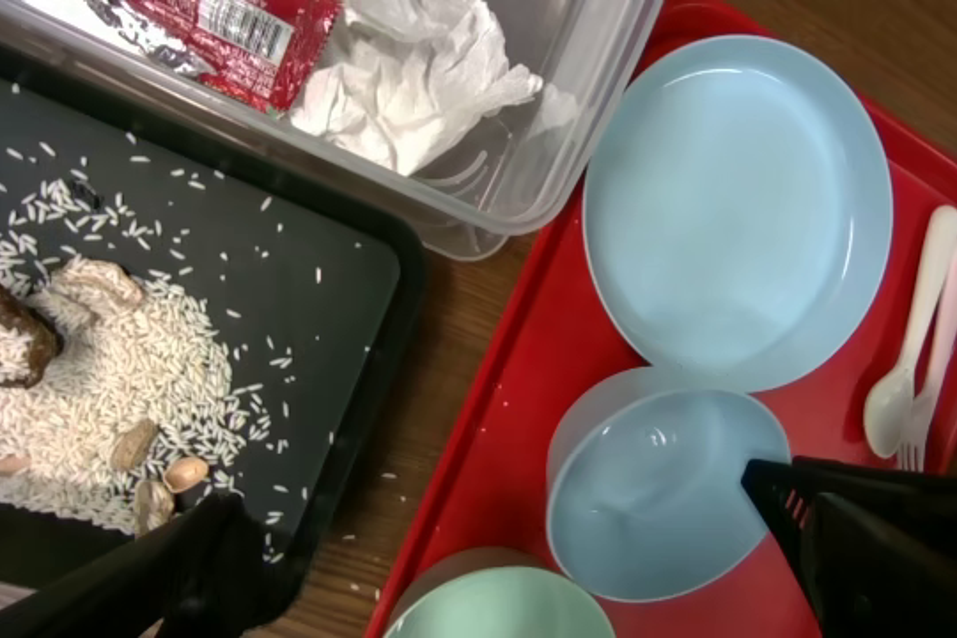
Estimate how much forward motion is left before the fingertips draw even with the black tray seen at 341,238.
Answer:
18.7 centimeters
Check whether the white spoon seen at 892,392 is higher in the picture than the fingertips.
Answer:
Yes
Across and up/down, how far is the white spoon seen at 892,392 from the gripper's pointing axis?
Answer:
21.8 centimeters right / 11.9 centimeters down
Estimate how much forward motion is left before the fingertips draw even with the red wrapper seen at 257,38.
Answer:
17.8 centimeters
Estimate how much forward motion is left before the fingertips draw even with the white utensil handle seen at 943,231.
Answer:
26.5 centimeters
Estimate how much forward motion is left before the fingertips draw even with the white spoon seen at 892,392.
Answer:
22.0 centimeters
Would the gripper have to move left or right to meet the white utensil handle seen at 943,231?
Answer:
Right
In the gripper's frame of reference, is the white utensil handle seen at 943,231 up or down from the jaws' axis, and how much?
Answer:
3.2 centimeters down
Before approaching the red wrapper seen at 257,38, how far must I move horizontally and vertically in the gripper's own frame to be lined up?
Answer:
10.7 centimeters left / 7.3 centimeters up
